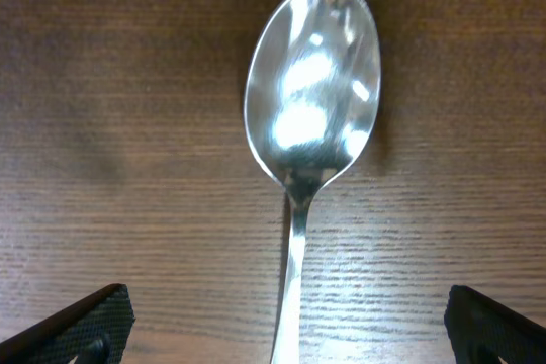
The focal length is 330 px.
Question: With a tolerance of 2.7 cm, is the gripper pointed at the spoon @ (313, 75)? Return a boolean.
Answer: false

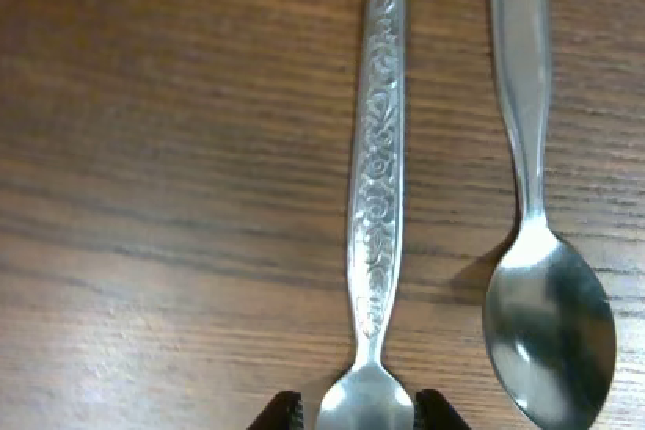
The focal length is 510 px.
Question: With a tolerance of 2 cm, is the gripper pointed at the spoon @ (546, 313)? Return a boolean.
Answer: false

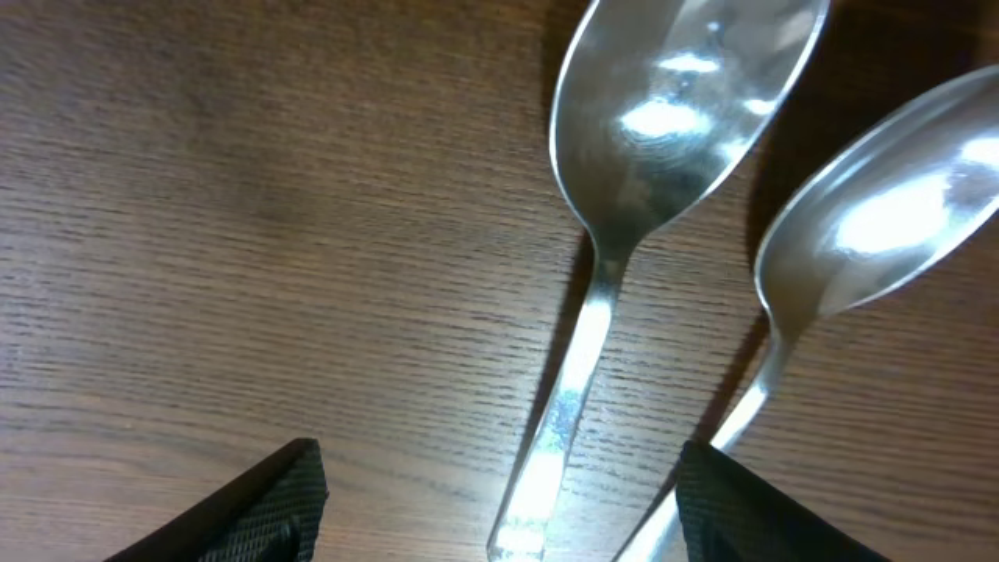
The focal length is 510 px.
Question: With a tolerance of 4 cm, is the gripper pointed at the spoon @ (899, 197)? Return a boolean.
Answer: false

